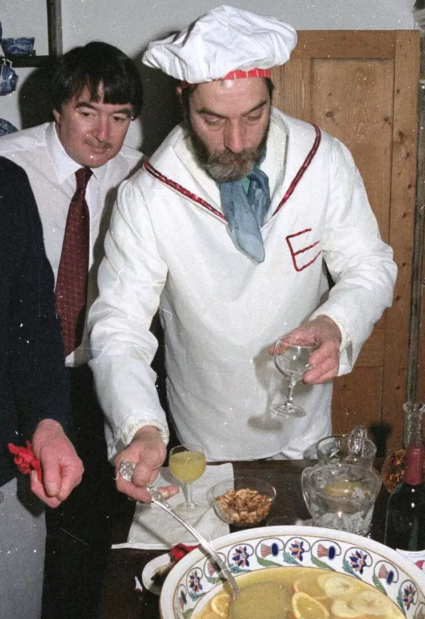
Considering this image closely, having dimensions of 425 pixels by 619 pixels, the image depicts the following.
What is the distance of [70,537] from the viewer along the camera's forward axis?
10.3ft

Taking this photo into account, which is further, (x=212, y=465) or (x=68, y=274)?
(x=68, y=274)

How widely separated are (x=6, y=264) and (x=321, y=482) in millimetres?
847

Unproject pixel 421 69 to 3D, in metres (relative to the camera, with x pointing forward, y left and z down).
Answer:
(3.42, -1.05, -1.20)

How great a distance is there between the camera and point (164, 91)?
3.67 metres

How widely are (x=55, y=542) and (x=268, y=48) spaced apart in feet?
7.47

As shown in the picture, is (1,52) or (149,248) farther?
(1,52)

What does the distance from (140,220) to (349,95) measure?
1764 mm

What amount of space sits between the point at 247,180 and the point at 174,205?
0.77 ft

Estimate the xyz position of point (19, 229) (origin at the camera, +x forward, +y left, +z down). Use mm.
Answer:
(1648, 455, -188)

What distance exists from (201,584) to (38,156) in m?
2.08

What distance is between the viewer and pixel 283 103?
3362mm

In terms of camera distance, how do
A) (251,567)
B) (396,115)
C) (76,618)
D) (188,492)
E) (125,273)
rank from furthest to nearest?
1. (396,115)
2. (76,618)
3. (125,273)
4. (188,492)
5. (251,567)

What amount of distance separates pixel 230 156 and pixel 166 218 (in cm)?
29

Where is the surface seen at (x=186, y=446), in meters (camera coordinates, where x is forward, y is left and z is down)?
(1.60, 0.06, 0.30)

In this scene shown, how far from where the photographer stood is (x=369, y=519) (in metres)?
1.34

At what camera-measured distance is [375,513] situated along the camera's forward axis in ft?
4.69

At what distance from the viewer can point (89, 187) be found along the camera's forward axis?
9.13 feet

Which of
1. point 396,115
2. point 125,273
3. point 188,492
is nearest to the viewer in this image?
point 188,492

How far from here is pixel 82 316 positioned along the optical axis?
286cm

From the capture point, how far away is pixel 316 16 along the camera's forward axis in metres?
3.64

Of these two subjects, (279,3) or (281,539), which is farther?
(279,3)

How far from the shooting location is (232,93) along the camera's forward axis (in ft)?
5.99
